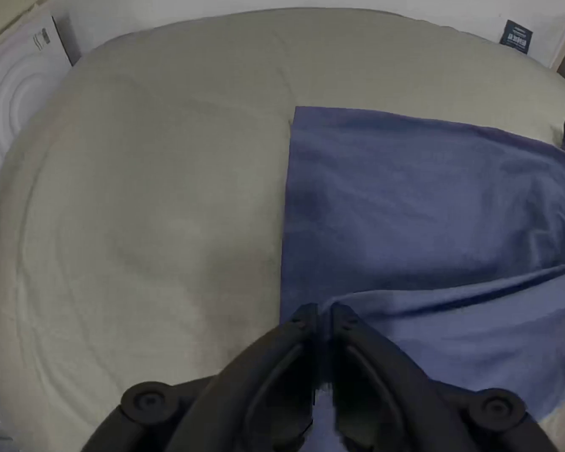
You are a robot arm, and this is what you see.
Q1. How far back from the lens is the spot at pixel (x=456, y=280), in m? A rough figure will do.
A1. 0.15

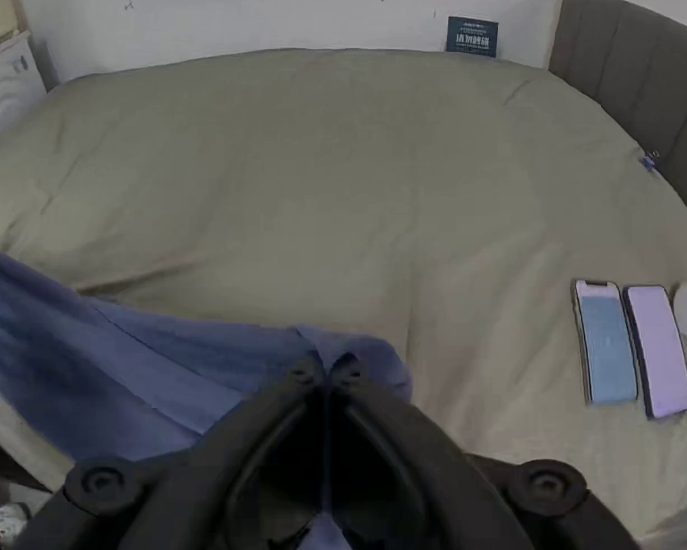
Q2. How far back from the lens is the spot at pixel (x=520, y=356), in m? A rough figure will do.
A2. 0.27

